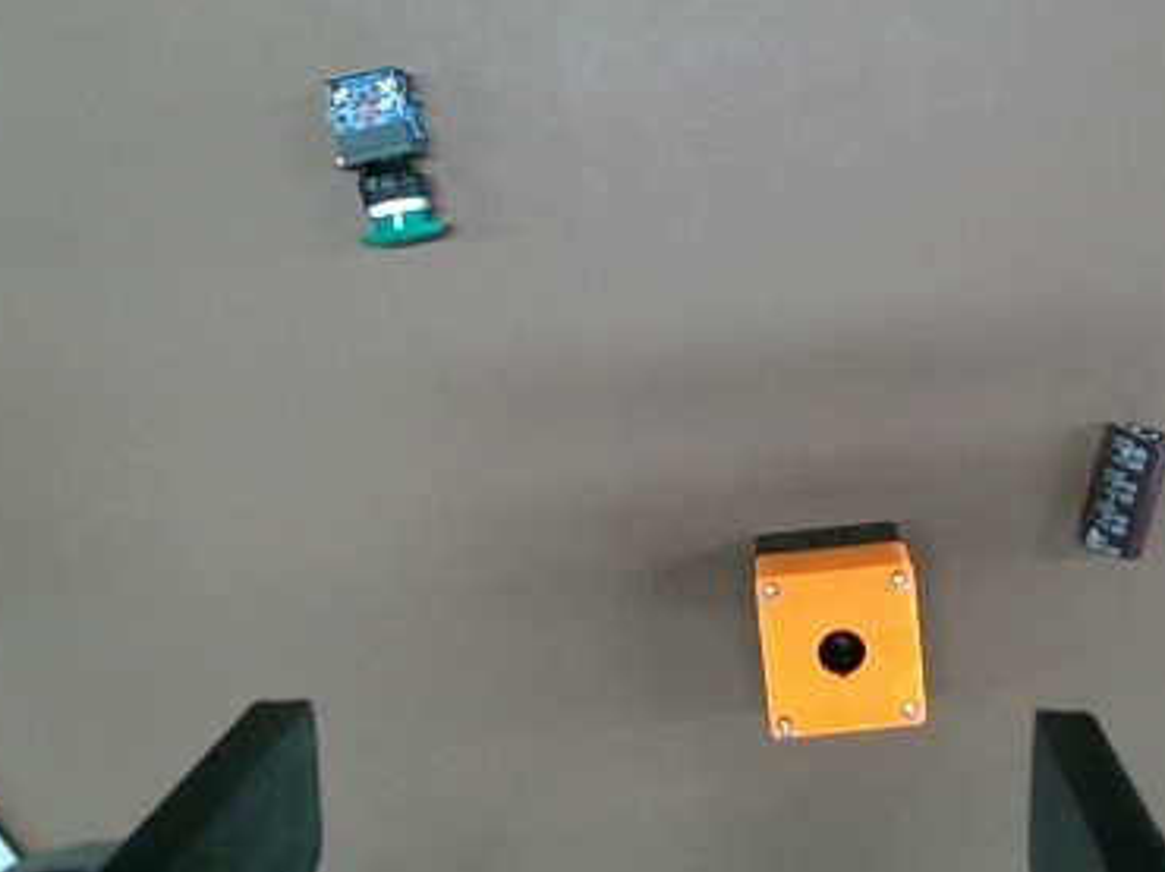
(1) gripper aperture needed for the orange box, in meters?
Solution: roughly 0.07 m
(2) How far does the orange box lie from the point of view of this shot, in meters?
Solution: roughly 0.55 m
